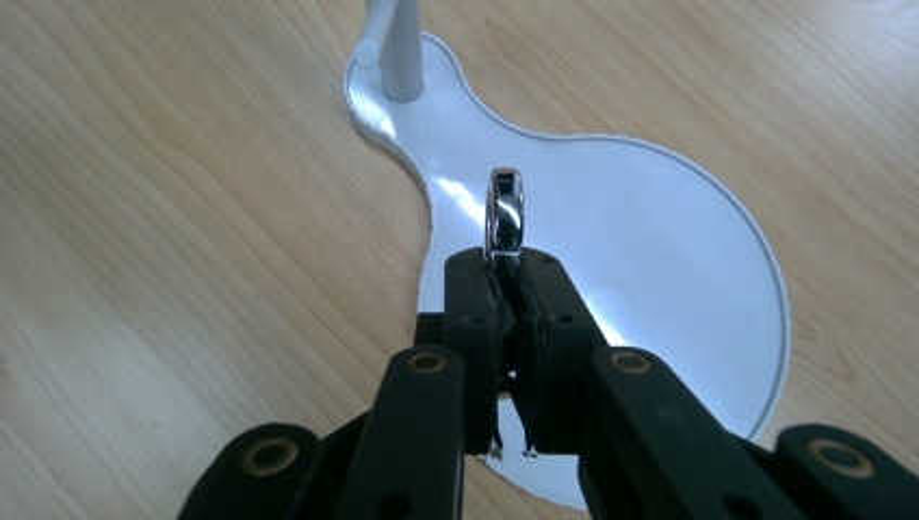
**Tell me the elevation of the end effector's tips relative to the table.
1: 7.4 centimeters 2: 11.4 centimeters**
2

